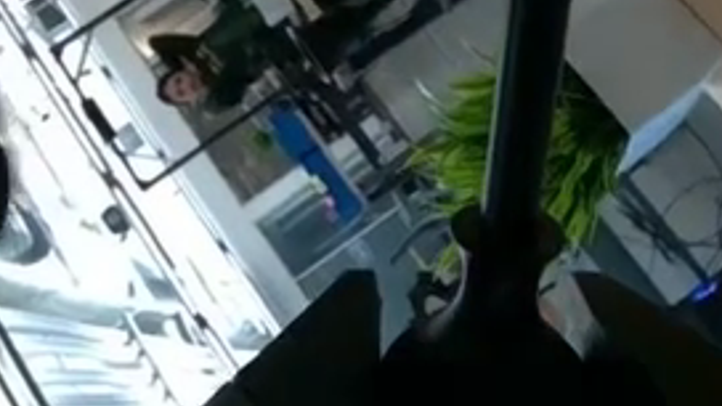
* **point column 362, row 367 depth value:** 7.9 centimeters
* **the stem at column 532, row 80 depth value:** 7.6 centimeters
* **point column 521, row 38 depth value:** 7.4 centimeters
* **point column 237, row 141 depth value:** 359.6 centimeters
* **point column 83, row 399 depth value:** 370.0 centimeters
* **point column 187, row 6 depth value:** 360.9 centimeters
